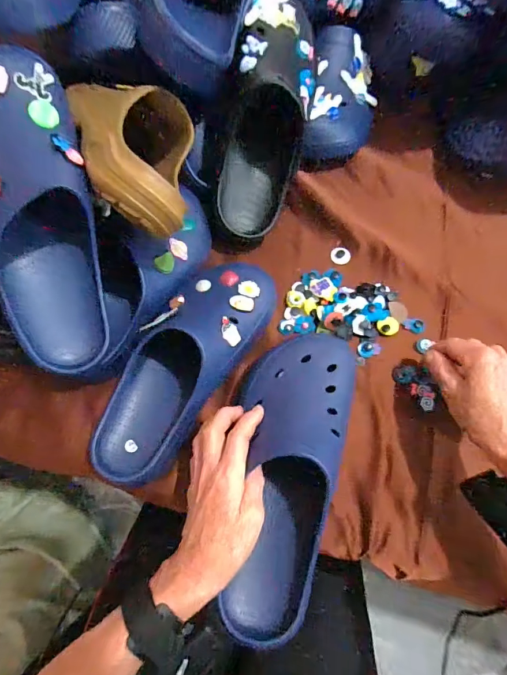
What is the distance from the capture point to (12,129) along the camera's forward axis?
13.72 inches

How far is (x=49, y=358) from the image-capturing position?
14.88 inches

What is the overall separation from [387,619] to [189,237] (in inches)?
36.07

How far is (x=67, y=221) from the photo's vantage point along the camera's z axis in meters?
0.36

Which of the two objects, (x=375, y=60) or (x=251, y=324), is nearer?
(x=251, y=324)

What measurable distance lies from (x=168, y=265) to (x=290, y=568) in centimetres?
33.9

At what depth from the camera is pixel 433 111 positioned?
587 mm

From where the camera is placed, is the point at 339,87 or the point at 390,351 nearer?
the point at 390,351

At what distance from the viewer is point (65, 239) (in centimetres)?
36.7

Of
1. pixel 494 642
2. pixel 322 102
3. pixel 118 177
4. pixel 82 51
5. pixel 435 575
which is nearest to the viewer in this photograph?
pixel 118 177

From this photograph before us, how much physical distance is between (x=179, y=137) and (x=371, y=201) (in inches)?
11.14

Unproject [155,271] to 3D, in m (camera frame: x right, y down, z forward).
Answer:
(-0.109, -0.072, 0.439)

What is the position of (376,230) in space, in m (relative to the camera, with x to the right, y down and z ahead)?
(0.167, -0.144, 0.553)

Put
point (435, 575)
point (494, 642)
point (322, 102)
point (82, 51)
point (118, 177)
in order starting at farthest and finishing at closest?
point (494, 642) > point (322, 102) > point (82, 51) > point (435, 575) > point (118, 177)

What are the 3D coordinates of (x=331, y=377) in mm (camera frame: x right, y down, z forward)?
(78, 40, 395)

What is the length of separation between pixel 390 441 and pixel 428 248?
272mm

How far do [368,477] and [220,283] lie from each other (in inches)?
10.33

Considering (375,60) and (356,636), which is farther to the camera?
(375,60)

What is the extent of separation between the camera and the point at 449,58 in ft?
1.79

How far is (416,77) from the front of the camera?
57.7 centimetres

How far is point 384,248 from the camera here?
1.754ft

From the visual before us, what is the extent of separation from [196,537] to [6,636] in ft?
2.08

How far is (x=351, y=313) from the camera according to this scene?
1.576 ft
